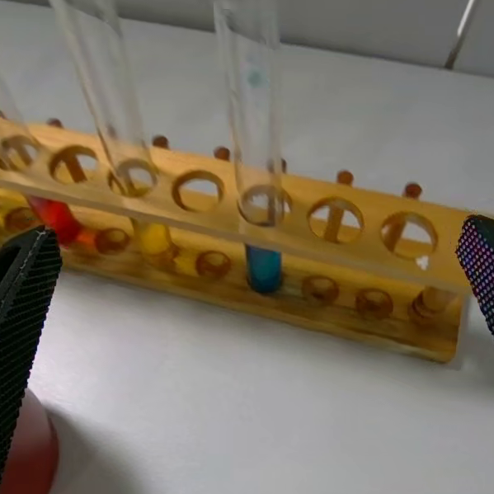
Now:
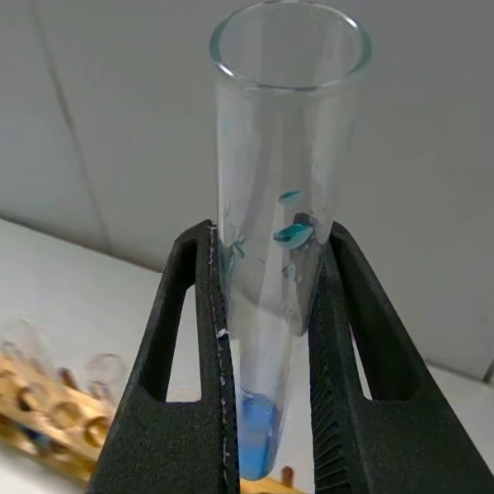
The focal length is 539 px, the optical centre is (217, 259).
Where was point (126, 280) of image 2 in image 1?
[0, 20]
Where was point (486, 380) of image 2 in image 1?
[448, 67]
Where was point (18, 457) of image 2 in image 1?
out of view
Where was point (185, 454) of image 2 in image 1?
on the gripper
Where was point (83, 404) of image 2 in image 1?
out of view
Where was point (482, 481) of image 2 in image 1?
on the gripper
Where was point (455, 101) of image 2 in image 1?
out of view
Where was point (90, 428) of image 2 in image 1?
out of view
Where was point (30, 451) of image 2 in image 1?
out of view
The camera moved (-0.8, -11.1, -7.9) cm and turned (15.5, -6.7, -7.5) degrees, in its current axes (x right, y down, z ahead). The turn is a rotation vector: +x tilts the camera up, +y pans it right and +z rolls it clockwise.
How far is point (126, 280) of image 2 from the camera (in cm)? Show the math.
Match in image 1: (0, 20)
Lens distortion: small
Corrected for the turn = (0, 20) rotated by (-15.5, 6.7, 7.5) degrees = (104, 165)
Parallax in y = 165 - 280 = -115 px
Pixels from centre = 165 - 259 = -94 px
Depth = (focal length * move down - pixels from centre * move ahead) / parallax = (539 * (-11.1) - (-94) * (-7.9)) / (-115) = (-5982.9 - 742.6) / (-115) = -6725.5 / (-115) = 58.5 cm
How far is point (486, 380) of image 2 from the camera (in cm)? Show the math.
Match in image 1: (448, 67)
Lens distortion: small
Corrected for the turn = (448, 67) rotated by (-15.5, 6.7, 7.5) degrees = (527, 249)
Parallax in y = 249 - 380 = -131 px
Pixels from centre = 249 - 259 = -10 px
Depth = (focal length * move down - pixels from centre * move ahead) / parallax = (539 * (-11.1) - (-10) * (-7.9)) / (-131) = (-5982.9 - 79) / (-131) = -6061.9 / (-131) = 46.3 cm
